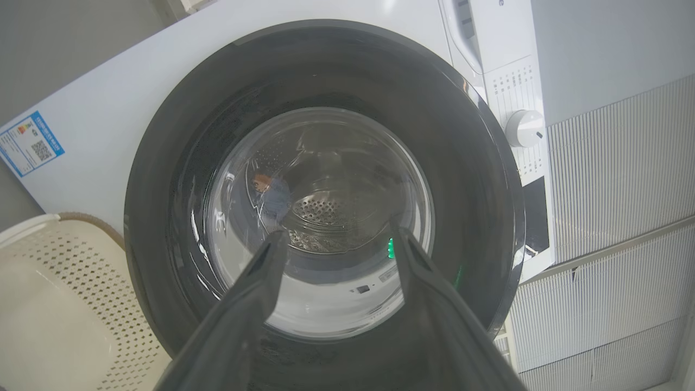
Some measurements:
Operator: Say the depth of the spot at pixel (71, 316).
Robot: 40.7 centimeters
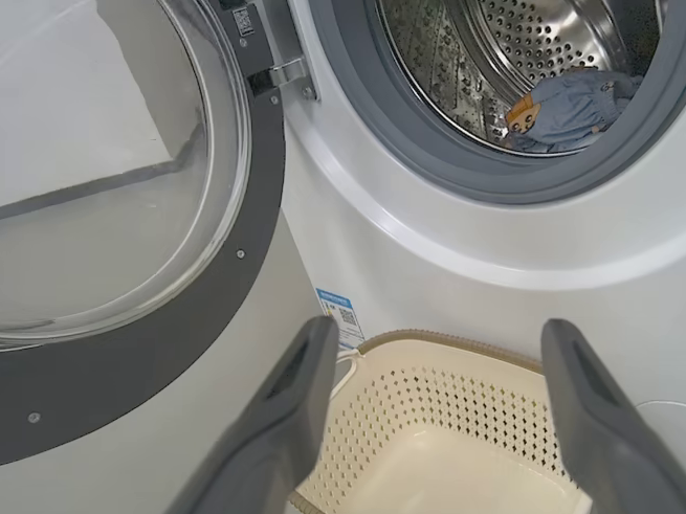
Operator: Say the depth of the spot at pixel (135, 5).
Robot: 41.0 centimeters
